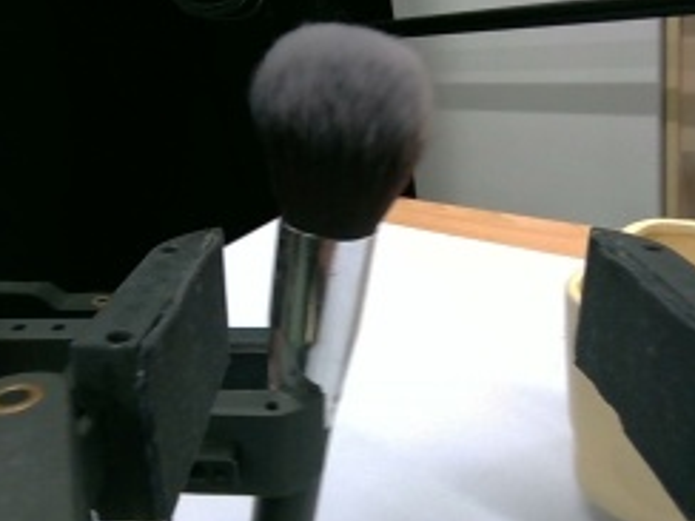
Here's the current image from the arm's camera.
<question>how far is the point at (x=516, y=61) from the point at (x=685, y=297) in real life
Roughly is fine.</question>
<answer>1.6 metres</answer>
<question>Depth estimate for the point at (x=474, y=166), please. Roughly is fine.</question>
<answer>1.8 metres</answer>
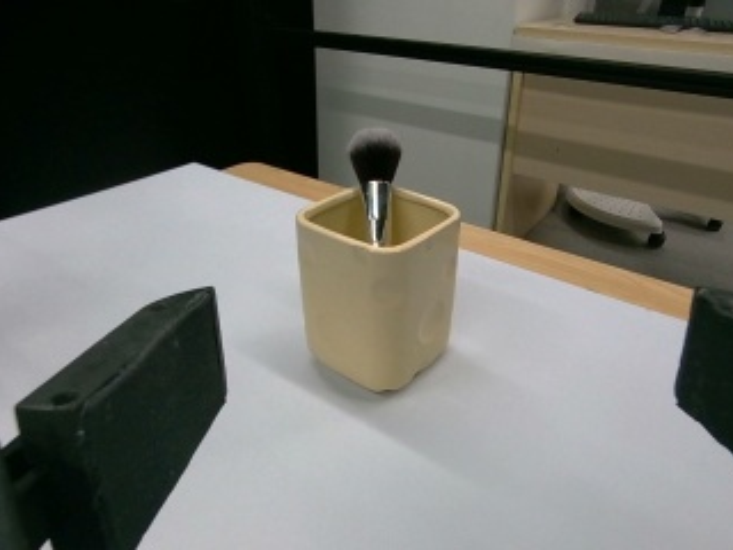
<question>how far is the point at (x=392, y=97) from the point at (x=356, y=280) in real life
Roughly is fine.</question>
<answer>1.5 metres</answer>
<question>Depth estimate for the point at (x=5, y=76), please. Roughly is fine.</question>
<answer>1.2 metres</answer>
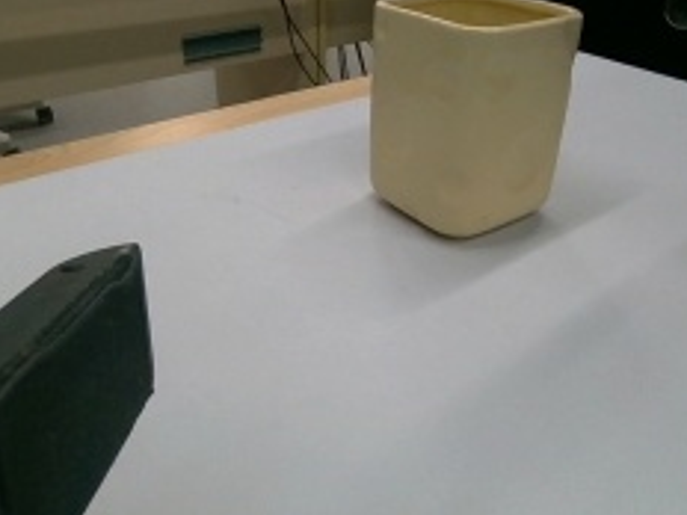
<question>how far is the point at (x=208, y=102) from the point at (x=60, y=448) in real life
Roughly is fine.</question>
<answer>2.2 metres</answer>
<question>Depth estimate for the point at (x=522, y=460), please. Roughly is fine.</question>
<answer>0.2 metres</answer>
